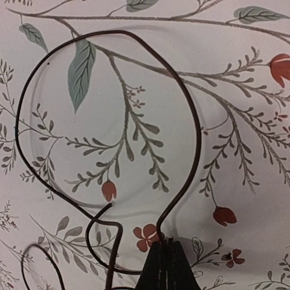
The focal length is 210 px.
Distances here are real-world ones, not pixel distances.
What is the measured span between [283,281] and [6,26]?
0.804 feet

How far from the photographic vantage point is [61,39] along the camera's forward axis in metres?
0.098

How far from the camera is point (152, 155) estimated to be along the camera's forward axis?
9.3 cm

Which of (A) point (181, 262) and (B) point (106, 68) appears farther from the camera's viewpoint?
(B) point (106, 68)

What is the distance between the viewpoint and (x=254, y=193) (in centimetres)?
8.4

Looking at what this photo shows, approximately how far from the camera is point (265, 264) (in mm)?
86

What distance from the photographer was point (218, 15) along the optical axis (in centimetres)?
8.0

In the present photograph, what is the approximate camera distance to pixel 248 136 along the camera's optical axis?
83 millimetres

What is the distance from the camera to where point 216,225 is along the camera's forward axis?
90mm

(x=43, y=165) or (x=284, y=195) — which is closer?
(x=284, y=195)

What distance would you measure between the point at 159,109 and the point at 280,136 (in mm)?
57

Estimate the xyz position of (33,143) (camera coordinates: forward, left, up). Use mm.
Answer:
(108, 65, 1)

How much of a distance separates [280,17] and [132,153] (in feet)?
0.332

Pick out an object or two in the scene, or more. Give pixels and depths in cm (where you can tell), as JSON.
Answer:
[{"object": "white floral-patterned table", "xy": [272, 157], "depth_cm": 8.1}, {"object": "thin black flexible wire", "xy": [198, 127]}]

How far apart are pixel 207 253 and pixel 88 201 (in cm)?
6.7

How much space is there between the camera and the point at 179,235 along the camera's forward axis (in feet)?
0.309

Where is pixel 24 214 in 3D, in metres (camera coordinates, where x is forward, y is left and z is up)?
(0.115, 0.080, -0.045)

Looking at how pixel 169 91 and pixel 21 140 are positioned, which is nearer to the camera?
pixel 169 91
